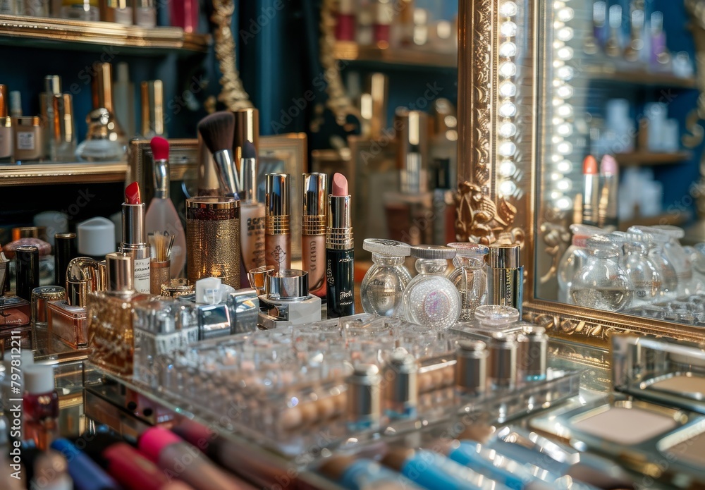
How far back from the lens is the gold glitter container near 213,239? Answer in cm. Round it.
73
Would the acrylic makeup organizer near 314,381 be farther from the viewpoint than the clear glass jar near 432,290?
Nope
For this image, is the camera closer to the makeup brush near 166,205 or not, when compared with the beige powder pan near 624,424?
Nope
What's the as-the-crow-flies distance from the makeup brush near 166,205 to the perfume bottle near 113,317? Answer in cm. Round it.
14
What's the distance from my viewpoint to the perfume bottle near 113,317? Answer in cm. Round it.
64
